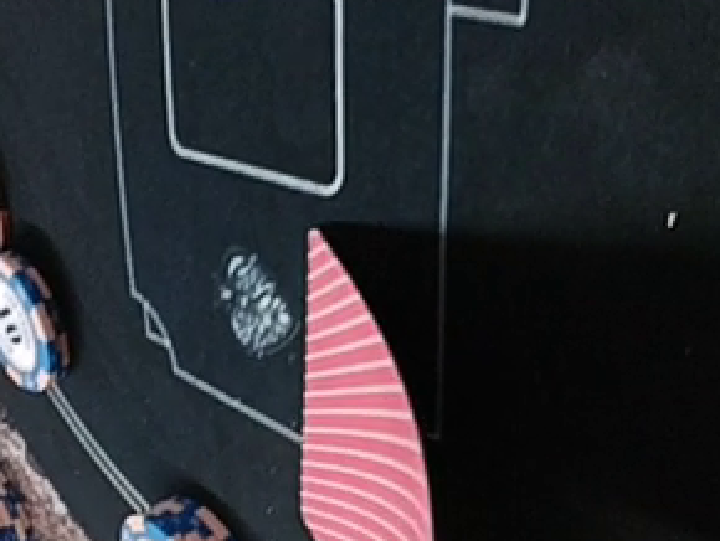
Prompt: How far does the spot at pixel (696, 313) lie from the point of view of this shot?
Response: about 9.5 cm

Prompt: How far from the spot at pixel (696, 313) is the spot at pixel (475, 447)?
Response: about 4.4 cm

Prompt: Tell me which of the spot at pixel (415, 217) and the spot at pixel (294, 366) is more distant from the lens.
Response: the spot at pixel (294, 366)

